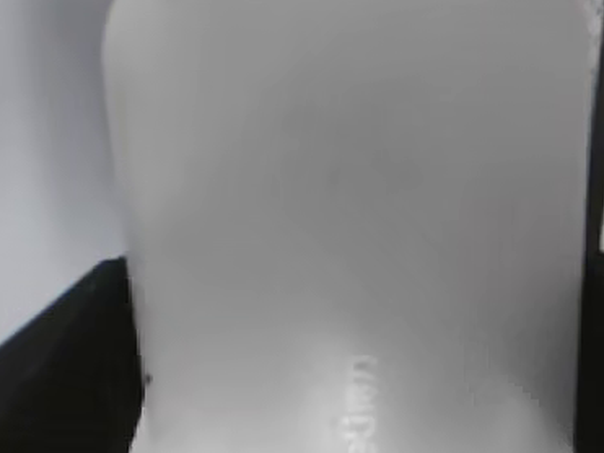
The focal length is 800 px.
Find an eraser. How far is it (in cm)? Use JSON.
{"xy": [354, 189], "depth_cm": 10.3}
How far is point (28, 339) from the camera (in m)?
0.092
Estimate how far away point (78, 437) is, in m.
0.096
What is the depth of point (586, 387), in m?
0.109
